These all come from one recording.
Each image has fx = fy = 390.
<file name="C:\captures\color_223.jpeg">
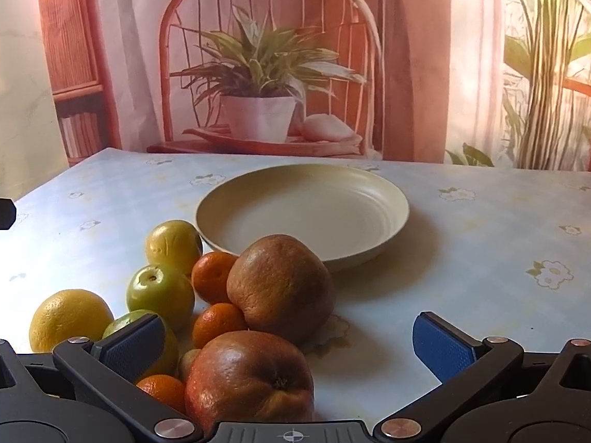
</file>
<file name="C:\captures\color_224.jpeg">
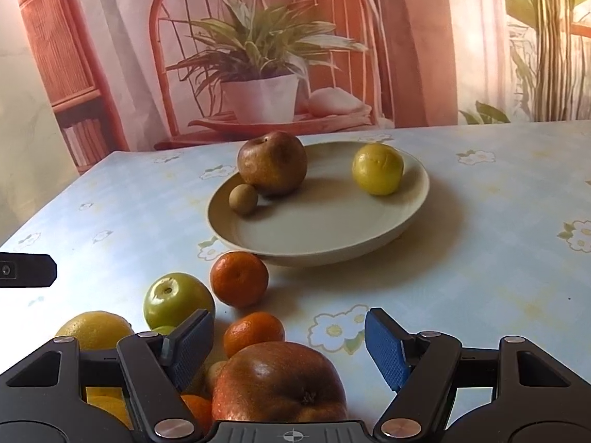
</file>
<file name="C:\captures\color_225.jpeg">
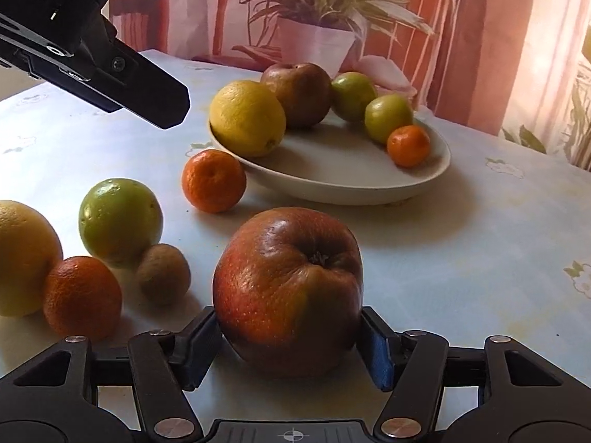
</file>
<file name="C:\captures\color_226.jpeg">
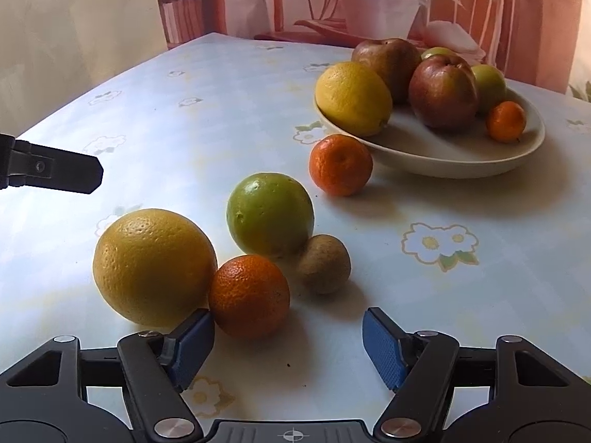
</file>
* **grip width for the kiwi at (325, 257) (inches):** 1.0
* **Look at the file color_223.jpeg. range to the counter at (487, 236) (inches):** 13.0
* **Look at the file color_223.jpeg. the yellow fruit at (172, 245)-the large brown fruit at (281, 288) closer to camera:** large brown fruit
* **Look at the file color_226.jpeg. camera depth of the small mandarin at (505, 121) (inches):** 10.2
